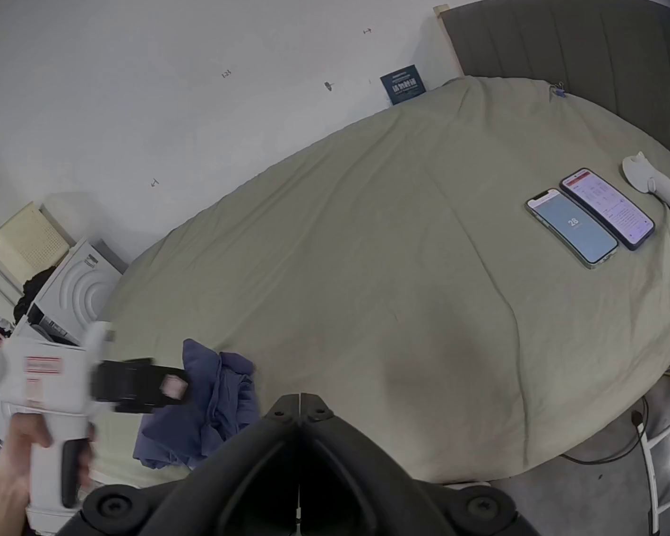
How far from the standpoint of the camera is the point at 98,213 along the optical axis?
119.1cm

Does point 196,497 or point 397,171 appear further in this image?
point 397,171

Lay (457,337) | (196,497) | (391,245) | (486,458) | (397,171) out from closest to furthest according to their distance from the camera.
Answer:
(196,497), (486,458), (457,337), (391,245), (397,171)

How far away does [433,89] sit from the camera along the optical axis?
967 mm

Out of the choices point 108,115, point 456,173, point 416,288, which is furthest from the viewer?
point 108,115

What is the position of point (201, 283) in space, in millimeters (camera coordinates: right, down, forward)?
(-324, 36, 599)

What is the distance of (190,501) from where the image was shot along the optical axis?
0.126 ft

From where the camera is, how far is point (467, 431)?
0.651 ft

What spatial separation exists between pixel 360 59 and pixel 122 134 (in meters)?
1.200

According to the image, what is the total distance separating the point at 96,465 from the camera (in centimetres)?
33.9

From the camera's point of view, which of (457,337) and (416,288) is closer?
(457,337)

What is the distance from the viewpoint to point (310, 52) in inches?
35.44

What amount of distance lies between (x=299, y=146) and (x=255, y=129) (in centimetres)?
21.9

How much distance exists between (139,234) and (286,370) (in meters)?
1.538

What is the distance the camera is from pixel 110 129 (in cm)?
92.0

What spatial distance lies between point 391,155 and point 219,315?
527 mm

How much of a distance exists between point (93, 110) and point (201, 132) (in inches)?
25.86

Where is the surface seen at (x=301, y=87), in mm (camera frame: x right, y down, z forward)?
(-122, -789, 997)

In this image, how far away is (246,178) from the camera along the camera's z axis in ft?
4.048

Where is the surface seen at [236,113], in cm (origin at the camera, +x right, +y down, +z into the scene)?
(-42.2, -70.5, 102.8)

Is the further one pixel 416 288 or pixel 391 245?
pixel 391 245

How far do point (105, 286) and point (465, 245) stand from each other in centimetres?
175.1

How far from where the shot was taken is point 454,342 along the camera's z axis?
264mm
